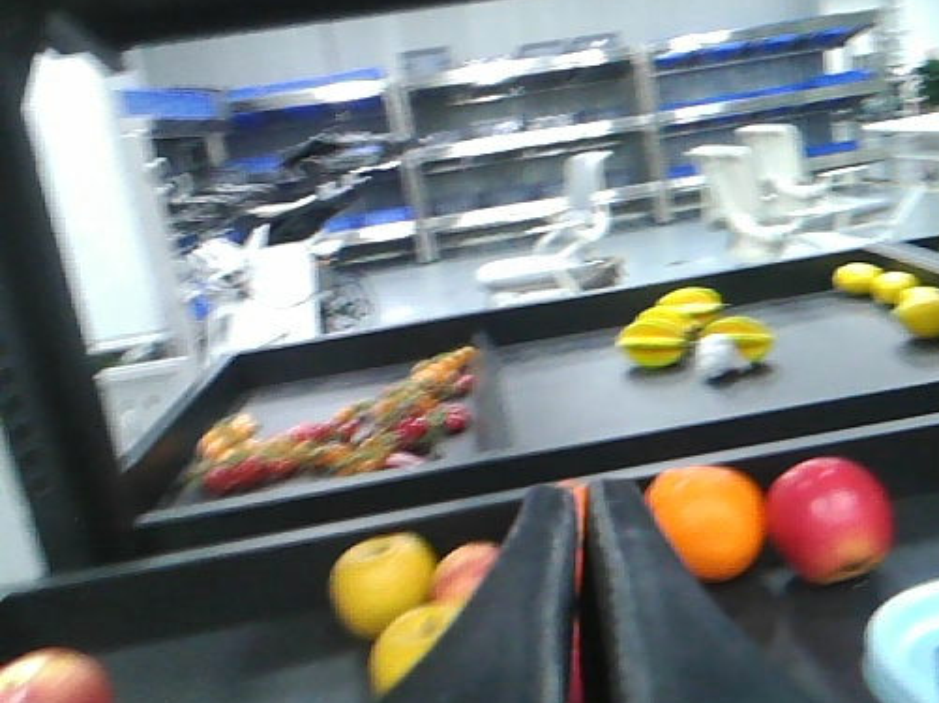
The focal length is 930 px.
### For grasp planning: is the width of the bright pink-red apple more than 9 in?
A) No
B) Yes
A) No

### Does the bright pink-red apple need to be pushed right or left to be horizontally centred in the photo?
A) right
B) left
B) left

